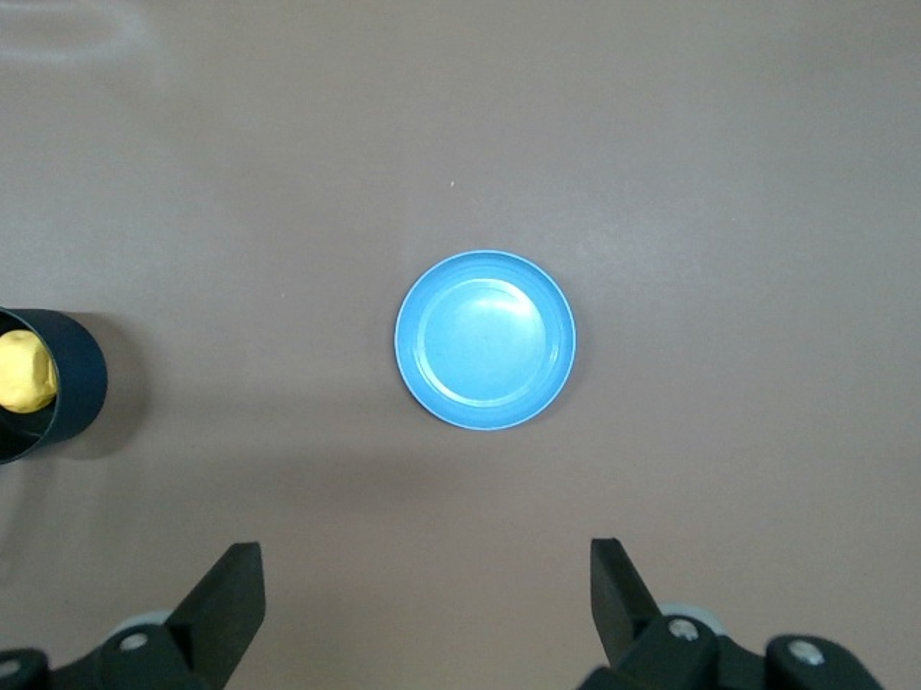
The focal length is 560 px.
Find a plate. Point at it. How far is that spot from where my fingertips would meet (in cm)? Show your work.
Where the fingertips would meet: at (427, 549), depth ~ 16.4 cm
Plate: at (484, 341), depth ~ 62.4 cm
Forward = object depth - fingertip depth = 62.4 - 16.4 = 46.0 cm
Right of the fingertips ~ 3.4 cm
Down from the fingertips ~ -6.6 cm
Total distance = sqrt(forward**2 + right**2 + down**2) = sqrt(46.0**2 + 3.4**2 + (-6.6)**2) = 46.6 cm
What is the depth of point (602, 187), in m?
0.615
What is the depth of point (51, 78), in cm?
63.3
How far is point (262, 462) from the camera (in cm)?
65.1
